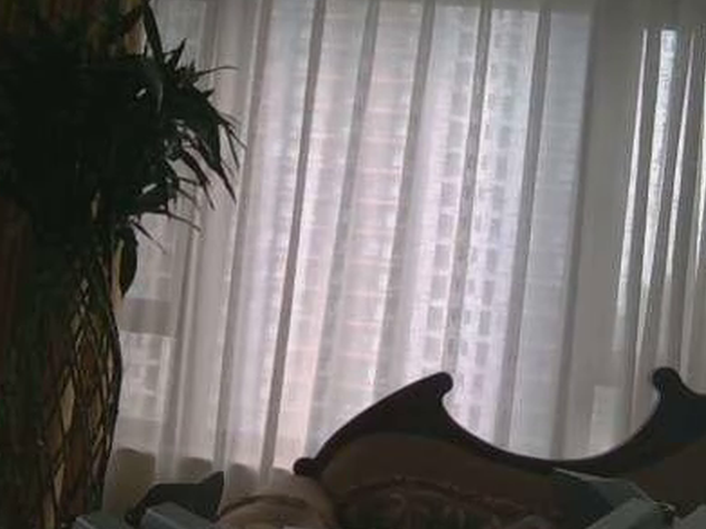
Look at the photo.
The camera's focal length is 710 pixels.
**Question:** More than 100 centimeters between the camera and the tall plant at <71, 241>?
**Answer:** Yes

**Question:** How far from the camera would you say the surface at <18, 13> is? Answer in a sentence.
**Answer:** The distance from the camera to the surface at <18, 13> is 234 centimeters.

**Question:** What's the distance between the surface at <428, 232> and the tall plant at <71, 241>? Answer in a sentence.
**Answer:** The distance from the surface at <428, 232> to the tall plant at <71, 241> is 116 centimeters.

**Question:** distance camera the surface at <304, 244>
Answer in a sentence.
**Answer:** The surface at <304, 244> is at a depth of 245 centimeters.

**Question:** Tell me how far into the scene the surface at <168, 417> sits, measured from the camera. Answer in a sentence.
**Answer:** In this image, the depth of the surface at <168, 417> is roughly 244 centimeters.

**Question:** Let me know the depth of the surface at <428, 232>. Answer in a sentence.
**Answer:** Looking through the camera, the surface at <428, 232> is about 241 centimeters away.

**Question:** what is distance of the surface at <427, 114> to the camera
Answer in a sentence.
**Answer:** The range from the camera to the surface at <427, 114> is 246 centimeters.

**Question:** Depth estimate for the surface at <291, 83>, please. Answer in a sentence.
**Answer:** Measured from the camera, the surface at <291, 83> is 252 centimeters away.

